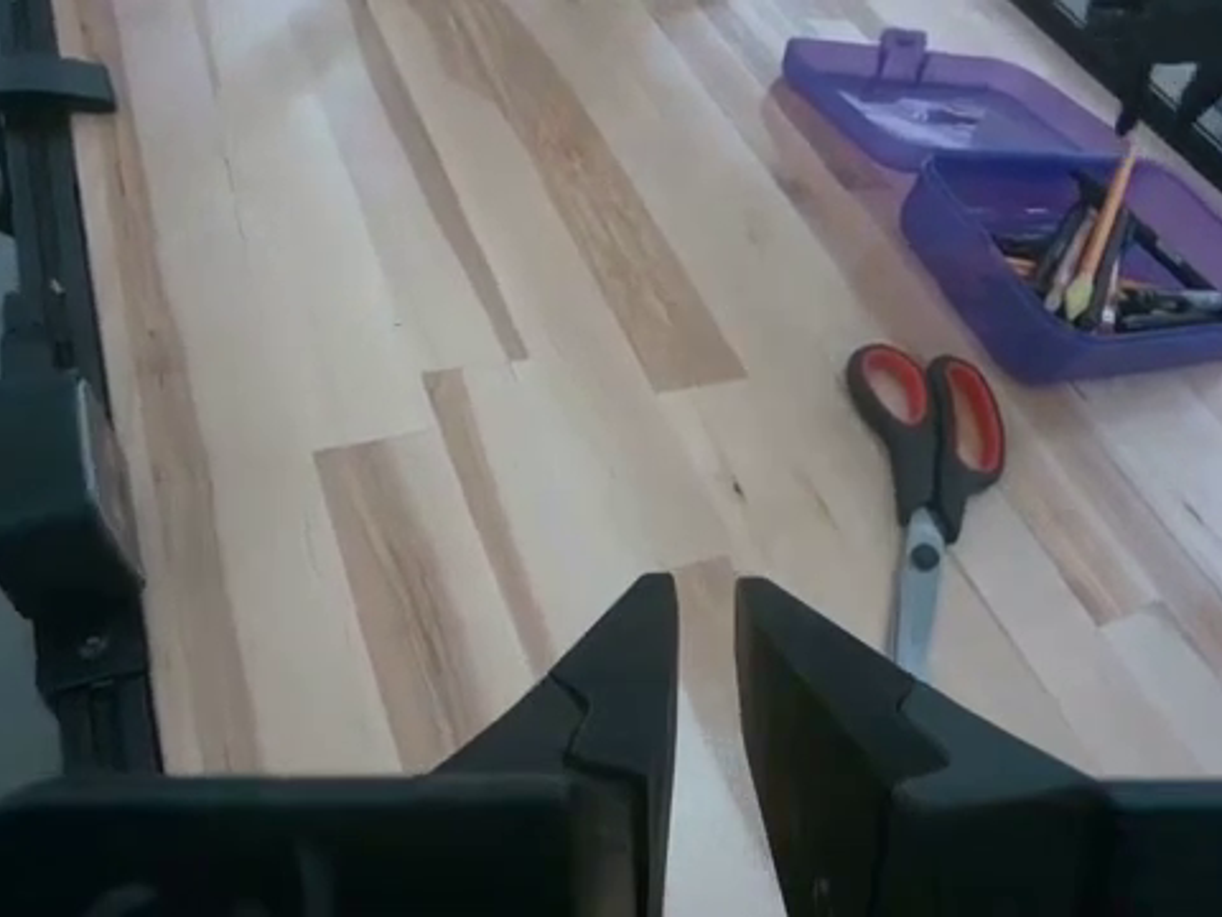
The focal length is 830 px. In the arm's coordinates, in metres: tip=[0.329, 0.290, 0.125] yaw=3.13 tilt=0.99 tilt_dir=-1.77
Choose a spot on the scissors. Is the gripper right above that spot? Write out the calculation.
Scissors: pixel (927, 472)
Spot straight below the gripper: (521, 821)
Gap right in the picture ≈ 0.153 m
Gap up in the picture ≈ 0.141 m
Picture right, in the arm's axes = (cos(yaw), sin(yaw)) = (cos(3.13), sin(3.13)) = (-1.000, 0.012)
Picture up, in the arm's axes = (-sin(yaw), cos(yaw)) = (-0.012, -1.000)
Move = gap right * picture right + gap up * picture up = 0.153 * (-1.000, 0.012) + 0.141 * (-0.012, -1.000) = (-0.155, -0.139) m
Target = tip + move = (0.329, 0.290) + (-0.155, -0.139) = (0.174, 0.151) m
Distance to move = sqrt((-0.155)^2 + (-0.139)^2) = 0.208 m
Lined up (within 0.02 m)? 0.208 >= 0.02, so no
